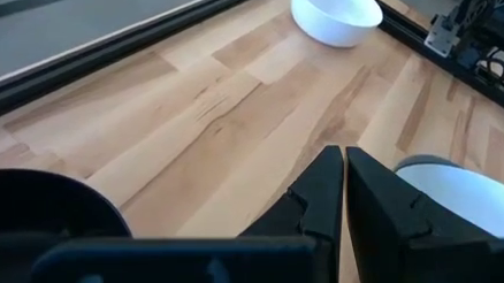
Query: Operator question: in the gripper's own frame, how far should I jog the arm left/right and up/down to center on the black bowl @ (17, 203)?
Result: You'd move 208 mm to the left and 98 mm down.
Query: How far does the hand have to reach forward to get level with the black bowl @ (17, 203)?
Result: 113 mm.
